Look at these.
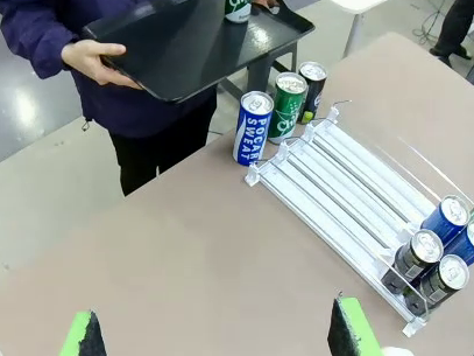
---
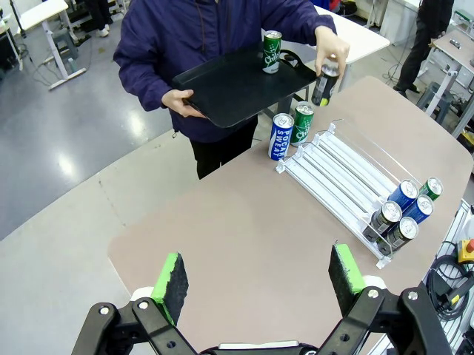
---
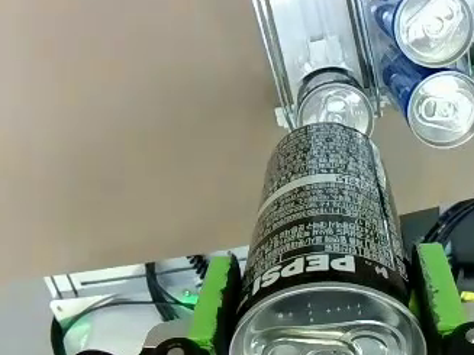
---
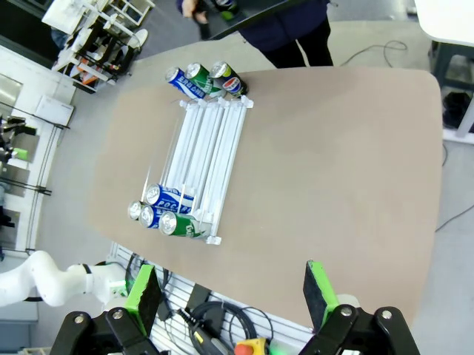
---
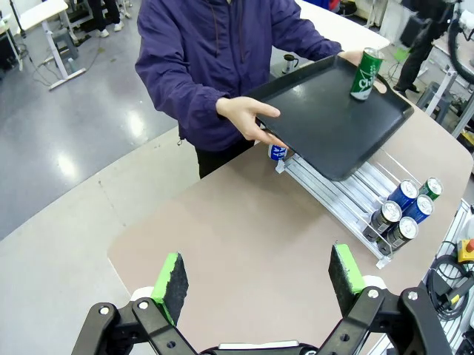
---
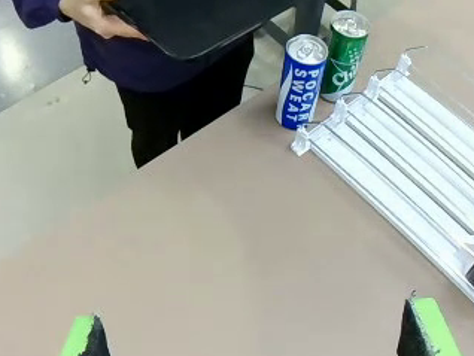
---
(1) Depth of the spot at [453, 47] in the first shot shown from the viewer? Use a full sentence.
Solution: The spot at [453, 47] in the first shot shown appears at a camera distance of 92.2 inches.
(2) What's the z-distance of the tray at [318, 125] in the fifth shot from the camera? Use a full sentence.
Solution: Looking through the camera, the tray at [318, 125] in the fifth shot is about 22.7 inches away.
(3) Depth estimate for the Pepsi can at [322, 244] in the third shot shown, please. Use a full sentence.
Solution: The camera is separated from the Pepsi can at [322, 244] in the third shot shown by 5.1 inches.
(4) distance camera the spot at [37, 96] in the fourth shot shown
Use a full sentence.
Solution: From the lens, the spot at [37, 96] in the fourth shot shown is about 121.2 inches away.
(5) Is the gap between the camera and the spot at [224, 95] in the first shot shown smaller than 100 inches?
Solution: Yes
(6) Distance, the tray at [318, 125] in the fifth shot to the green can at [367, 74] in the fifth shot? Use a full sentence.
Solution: A straight line from the tray at [318, 125] in the fifth shot to the green can at [367, 74] in the fifth shot would be 7.4 inches long.
